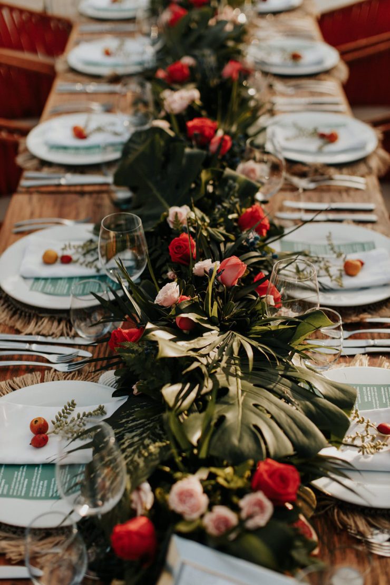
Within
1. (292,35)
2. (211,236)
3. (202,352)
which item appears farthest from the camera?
(292,35)

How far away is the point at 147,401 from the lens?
3.22 ft

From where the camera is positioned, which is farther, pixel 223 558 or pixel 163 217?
pixel 163 217

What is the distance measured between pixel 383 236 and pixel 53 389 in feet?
3.16

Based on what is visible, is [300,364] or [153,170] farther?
[153,170]

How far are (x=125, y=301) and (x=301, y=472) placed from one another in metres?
0.49

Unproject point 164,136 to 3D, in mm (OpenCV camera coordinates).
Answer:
(-86, -433, 1591)

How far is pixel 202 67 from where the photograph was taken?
2.04m

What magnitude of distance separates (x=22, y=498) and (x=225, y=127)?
4.10 feet

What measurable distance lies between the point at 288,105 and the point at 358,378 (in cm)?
147

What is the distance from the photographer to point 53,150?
1.96 meters

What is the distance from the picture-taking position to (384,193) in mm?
2482

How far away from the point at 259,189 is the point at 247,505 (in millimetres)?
913

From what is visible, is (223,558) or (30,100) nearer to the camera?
(223,558)

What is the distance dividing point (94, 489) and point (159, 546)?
0.38 feet

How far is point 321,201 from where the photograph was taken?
5.75ft

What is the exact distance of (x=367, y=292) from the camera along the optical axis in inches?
53.9

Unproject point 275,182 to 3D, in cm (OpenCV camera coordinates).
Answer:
(22, -30, 158)

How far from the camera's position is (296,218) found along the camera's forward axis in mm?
1656

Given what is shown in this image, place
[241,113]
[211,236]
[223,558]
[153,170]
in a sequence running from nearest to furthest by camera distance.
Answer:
[223,558] → [211,236] → [153,170] → [241,113]

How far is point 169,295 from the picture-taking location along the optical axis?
1006mm

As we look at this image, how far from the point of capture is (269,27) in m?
2.94

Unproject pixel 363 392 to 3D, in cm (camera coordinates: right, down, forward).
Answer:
(32, 19, 110)
